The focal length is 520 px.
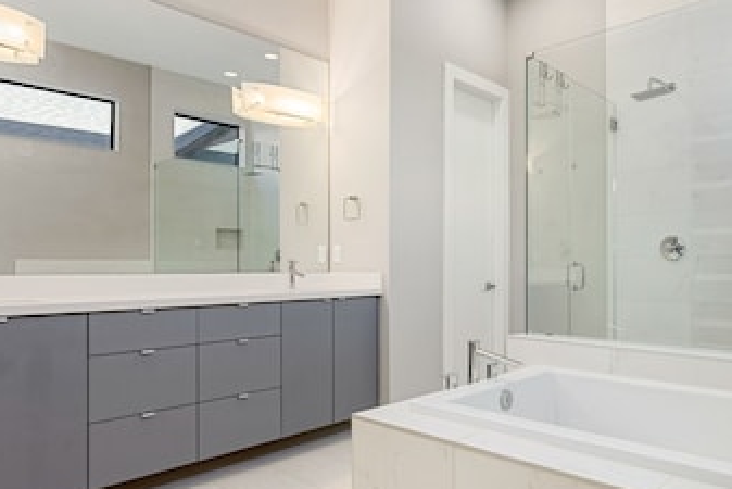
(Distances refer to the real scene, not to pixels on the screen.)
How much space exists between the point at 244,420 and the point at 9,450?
0.80 metres

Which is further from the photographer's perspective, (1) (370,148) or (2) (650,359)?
(1) (370,148)

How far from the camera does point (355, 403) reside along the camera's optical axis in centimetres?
278

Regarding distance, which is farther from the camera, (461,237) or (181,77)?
(461,237)

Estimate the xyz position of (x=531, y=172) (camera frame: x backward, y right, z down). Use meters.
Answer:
(-3.02, 1.03, -0.43)

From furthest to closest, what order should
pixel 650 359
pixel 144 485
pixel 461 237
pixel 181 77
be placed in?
pixel 461 237, pixel 181 77, pixel 144 485, pixel 650 359

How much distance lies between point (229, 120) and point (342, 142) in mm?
627

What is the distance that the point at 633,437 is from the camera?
1731 millimetres

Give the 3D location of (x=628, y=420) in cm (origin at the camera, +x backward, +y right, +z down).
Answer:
(-173, 99, 66)

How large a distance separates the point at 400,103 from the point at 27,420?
2.15 meters

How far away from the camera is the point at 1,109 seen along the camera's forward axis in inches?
92.0

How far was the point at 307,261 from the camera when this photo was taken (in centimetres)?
318

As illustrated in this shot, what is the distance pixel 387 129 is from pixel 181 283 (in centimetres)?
131

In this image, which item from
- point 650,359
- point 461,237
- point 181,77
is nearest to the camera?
point 650,359

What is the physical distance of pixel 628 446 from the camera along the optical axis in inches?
42.3

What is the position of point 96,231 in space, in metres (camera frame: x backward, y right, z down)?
(-2.51, -1.09, -0.04)

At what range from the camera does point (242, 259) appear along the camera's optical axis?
296 cm

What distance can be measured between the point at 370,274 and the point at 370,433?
148cm

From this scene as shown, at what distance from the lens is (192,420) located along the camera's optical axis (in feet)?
7.51

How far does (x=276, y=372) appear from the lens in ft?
8.32

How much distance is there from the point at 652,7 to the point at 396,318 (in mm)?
2332

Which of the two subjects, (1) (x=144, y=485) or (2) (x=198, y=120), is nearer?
(1) (x=144, y=485)

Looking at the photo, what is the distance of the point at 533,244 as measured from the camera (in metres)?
2.90
